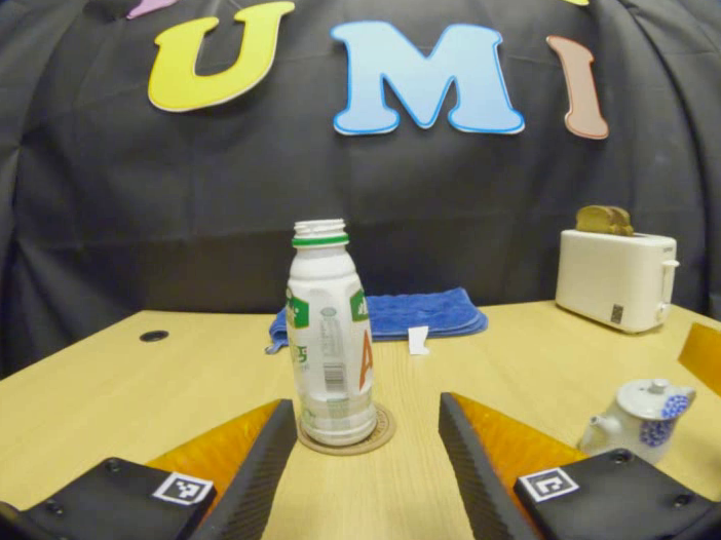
If the two objects were slid sideways until they lined up along the camera's line of sight, which would block the other from view, the white toaster or the bottle at 330,336?
the bottle
If the camera may only move in a straight line, which of the white toaster or the bottle at 330,336 is the shorter trip to bump?
the bottle
An arrow drawn on the photo from the white toaster to the bottle at 330,336 points which way horizontally, left or right?
left
Rotate the picture 90 degrees clockwise: which edge, bottom or top, is the white toaster now closer to?
bottom
